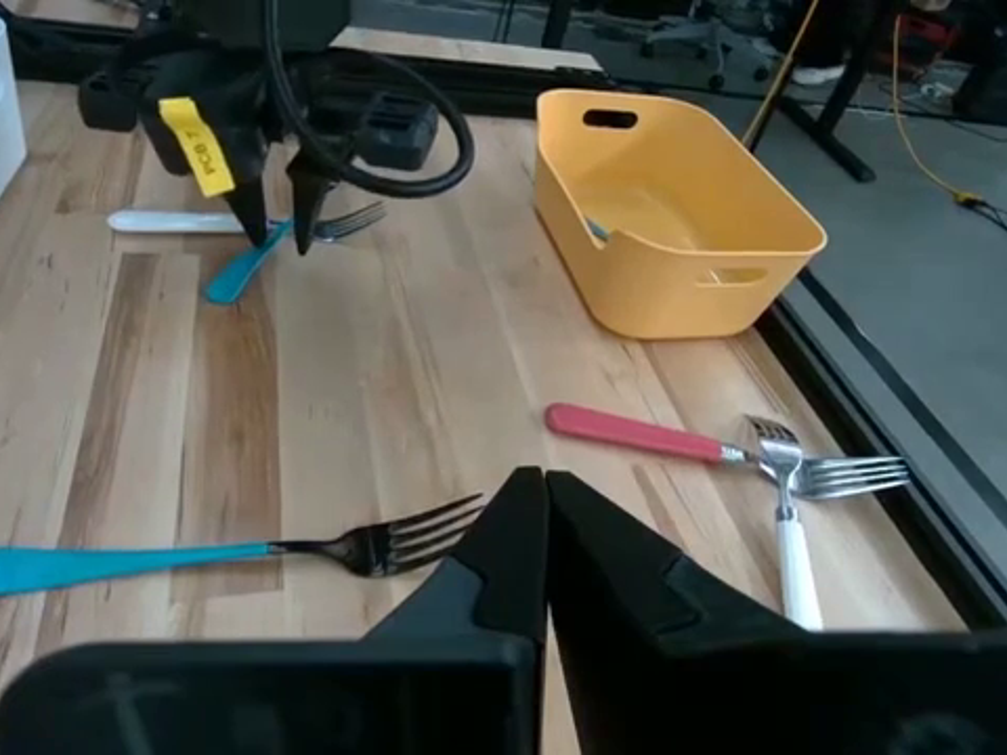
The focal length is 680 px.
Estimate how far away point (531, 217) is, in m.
0.521
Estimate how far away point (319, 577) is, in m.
0.287
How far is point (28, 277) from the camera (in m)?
0.376
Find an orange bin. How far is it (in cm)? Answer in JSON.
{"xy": [645, 168], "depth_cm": 55.3}
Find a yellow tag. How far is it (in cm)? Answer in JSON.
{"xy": [177, 108], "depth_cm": 29.3}
